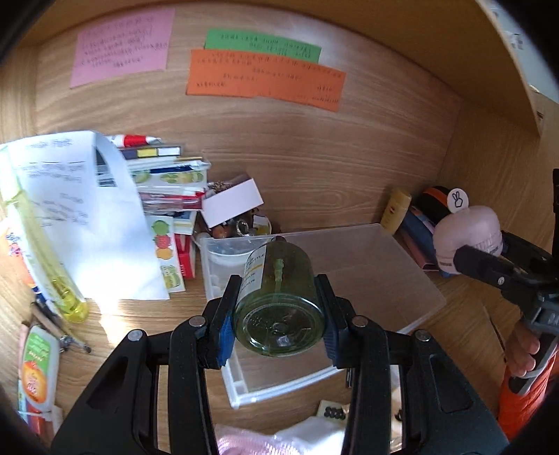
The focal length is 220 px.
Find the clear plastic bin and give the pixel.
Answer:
(402, 277)

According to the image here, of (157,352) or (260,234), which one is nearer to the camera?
(157,352)

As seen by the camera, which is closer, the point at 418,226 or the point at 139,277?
the point at 139,277

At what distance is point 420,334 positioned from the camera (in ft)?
0.208

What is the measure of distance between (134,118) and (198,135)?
0.094 metres

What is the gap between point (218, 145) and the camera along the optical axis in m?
0.265

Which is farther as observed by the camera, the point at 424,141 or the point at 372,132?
the point at 424,141

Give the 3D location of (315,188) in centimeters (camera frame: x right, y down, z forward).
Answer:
(6.0, -6.4, 35.0)

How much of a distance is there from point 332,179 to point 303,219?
0.285ft

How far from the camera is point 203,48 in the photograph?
0.177m

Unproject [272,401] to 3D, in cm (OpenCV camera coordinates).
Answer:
(-0.7, 17.0, 15.8)

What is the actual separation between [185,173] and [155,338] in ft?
0.541

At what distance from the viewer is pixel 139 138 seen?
0.205m

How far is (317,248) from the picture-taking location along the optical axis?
27.9 cm

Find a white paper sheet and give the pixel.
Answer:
[80, 217]

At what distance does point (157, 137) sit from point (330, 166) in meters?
0.263

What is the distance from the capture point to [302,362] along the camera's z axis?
19.7 centimetres

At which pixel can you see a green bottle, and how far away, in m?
(280, 298), 0.084 m

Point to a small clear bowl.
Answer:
[229,261]

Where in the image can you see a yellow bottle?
(52, 266)

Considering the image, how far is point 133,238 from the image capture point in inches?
6.58

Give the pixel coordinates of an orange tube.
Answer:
(37,364)

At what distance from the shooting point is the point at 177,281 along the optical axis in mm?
233
